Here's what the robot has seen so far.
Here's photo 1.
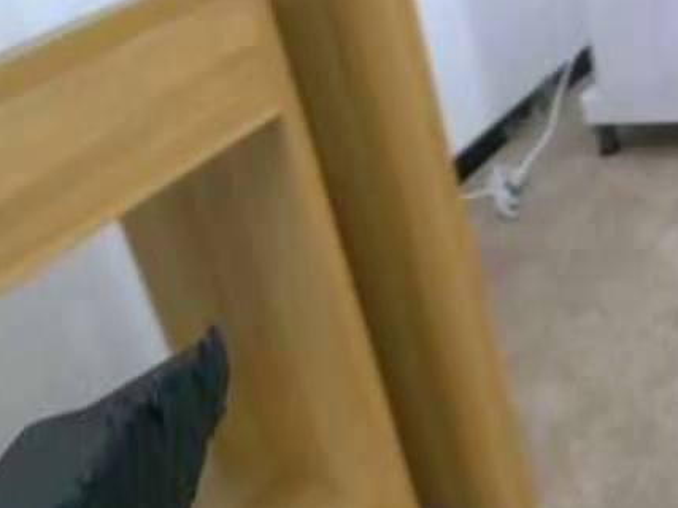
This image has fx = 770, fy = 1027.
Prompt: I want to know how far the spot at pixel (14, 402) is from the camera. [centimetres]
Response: The spot at pixel (14, 402) sits about 110.0 centimeters away.

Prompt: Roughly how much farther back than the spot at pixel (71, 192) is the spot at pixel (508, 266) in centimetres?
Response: That's about 71.8 centimeters.

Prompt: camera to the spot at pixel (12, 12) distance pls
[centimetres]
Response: 107.5 centimeters from the camera.

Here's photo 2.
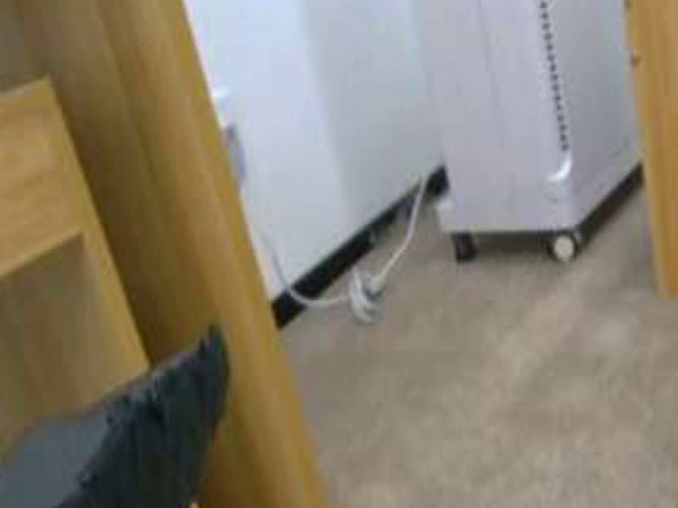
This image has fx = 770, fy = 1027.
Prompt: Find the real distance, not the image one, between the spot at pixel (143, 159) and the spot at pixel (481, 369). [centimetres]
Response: approx 60.7 centimeters

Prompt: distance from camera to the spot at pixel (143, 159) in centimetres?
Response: Somewhere near 72.8 centimeters.

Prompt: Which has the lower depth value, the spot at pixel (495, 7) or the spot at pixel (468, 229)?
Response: The closer one is the spot at pixel (495, 7).

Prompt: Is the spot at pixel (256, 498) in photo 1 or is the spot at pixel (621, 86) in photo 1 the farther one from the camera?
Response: The spot at pixel (621, 86) in photo 1 is deeper.

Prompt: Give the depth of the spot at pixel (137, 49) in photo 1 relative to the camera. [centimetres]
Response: Approximately 54.9 centimeters.

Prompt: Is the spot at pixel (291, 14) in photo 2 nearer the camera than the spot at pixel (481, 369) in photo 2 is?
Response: no

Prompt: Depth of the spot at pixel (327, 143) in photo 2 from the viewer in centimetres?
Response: That's 176.5 centimeters.

